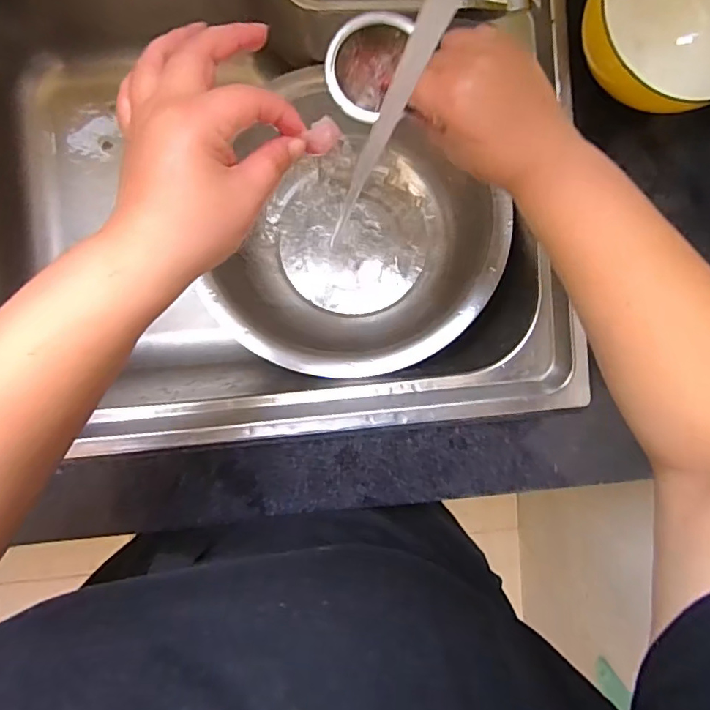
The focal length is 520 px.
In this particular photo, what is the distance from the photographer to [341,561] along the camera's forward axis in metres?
0.27

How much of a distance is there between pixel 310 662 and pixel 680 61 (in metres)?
0.48

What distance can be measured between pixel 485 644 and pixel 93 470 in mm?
321

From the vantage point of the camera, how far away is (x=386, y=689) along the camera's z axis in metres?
0.21

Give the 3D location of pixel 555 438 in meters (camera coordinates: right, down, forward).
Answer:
(0.173, 0.069, 0.451)

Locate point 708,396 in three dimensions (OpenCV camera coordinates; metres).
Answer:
(0.174, 0.019, 0.251)

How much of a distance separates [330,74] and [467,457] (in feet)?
1.05

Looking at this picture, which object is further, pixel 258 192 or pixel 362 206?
pixel 362 206

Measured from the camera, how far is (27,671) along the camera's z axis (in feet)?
0.72

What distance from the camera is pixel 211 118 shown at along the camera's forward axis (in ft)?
0.75

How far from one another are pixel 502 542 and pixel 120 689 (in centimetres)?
124.1

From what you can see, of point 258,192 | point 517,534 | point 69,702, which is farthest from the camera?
point 517,534

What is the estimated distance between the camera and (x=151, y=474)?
434 millimetres

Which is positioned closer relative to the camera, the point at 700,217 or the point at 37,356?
the point at 37,356

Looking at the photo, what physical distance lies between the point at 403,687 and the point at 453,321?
30.5 cm

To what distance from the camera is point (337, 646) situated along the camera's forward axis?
0.23 m

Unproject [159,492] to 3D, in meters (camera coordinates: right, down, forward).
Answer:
(-0.152, 0.104, 0.435)

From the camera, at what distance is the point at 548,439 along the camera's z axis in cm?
45.1

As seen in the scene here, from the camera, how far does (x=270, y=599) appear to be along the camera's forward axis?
0.25 m

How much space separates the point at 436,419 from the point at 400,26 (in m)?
0.30

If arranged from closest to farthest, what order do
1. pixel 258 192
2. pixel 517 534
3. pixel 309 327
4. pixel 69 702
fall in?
1. pixel 69 702
2. pixel 258 192
3. pixel 309 327
4. pixel 517 534

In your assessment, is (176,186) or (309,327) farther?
(309,327)

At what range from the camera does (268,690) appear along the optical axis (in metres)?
0.22
